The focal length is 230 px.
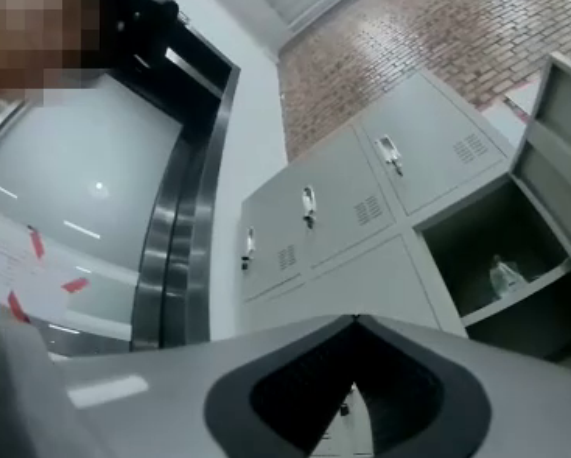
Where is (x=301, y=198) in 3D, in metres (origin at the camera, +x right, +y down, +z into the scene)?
(0.048, -0.098, 0.762)

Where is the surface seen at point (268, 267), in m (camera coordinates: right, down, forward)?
(-0.055, 0.120, 0.764)

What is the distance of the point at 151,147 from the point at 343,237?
1.078 meters

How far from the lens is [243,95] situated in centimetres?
171.3

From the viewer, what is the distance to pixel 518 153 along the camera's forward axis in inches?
10.57

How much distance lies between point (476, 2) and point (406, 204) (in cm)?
185.1

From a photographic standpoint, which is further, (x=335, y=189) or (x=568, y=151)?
(x=335, y=189)

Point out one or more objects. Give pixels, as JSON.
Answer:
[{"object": "point", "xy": [350, 327]}]

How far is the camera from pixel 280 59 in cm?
290.7

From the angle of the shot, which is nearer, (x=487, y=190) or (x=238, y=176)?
(x=487, y=190)

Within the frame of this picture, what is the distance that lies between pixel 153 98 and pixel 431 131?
1463mm

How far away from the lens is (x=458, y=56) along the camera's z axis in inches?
34.12

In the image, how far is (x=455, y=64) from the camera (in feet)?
2.855

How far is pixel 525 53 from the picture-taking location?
0.562m

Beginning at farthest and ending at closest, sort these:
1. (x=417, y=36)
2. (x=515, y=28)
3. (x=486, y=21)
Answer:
1. (x=417, y=36)
2. (x=486, y=21)
3. (x=515, y=28)

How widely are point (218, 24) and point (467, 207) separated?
9.972 ft

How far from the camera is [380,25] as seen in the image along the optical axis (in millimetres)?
1521

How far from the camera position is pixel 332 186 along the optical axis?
67.7 cm
